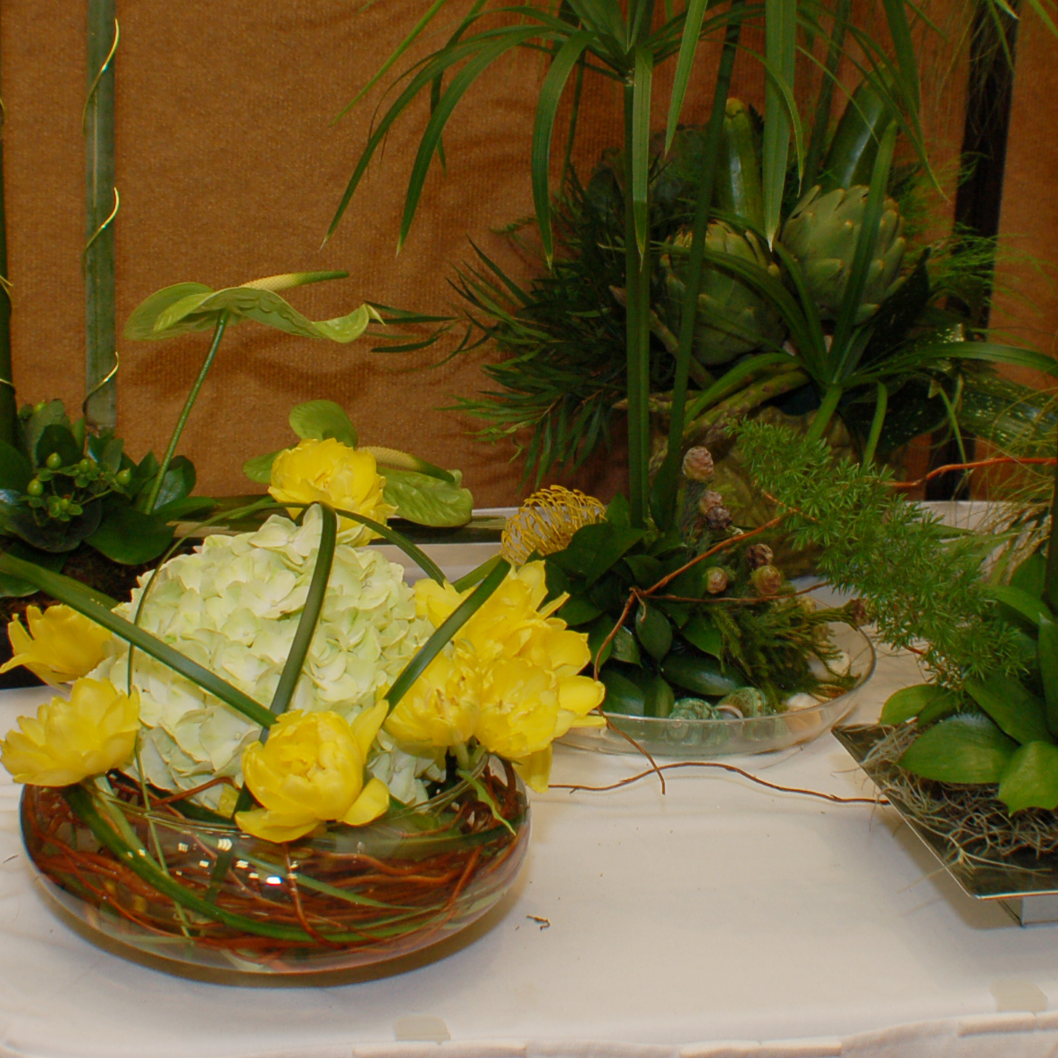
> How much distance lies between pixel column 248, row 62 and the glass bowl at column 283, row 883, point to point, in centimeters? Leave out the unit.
80
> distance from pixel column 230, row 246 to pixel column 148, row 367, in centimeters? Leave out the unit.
13
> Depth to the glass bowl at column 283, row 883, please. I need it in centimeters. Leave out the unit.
64
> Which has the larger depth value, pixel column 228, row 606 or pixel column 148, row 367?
pixel column 148, row 367
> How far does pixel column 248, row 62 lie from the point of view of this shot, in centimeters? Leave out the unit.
125
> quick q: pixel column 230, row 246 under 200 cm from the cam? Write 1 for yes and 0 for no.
1
